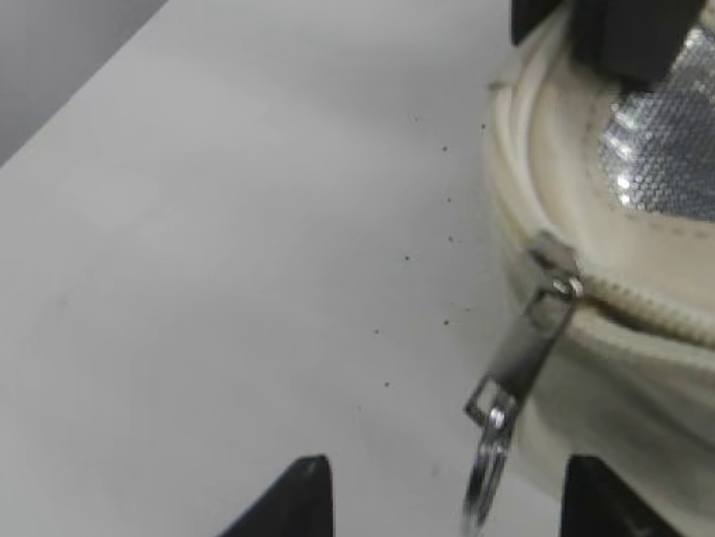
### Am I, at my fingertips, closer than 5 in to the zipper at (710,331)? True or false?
True

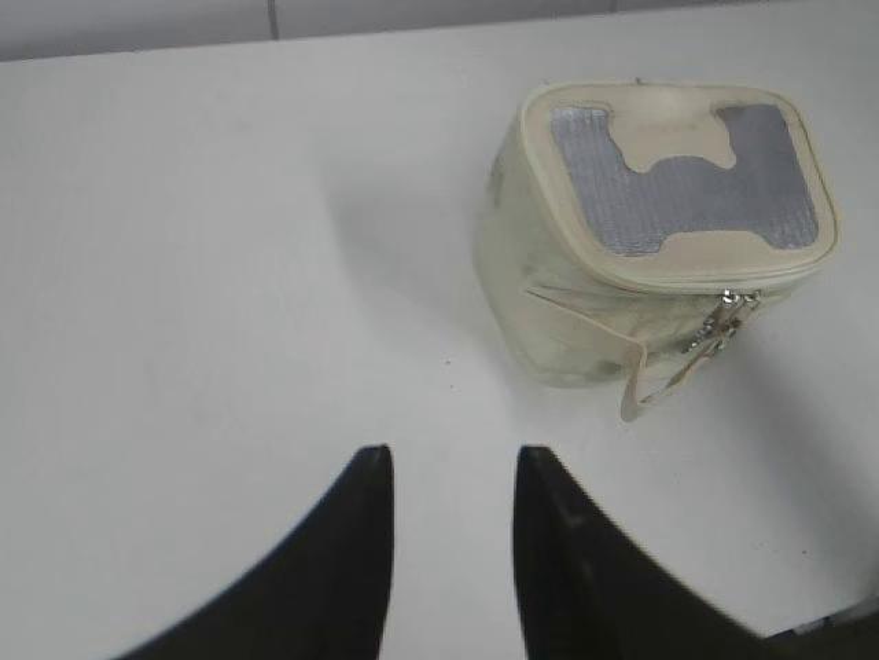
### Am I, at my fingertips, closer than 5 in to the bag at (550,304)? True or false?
False

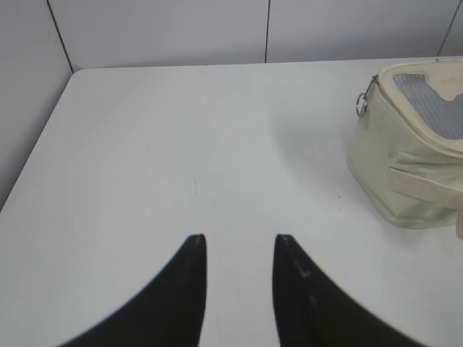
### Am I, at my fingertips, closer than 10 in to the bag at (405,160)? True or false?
False

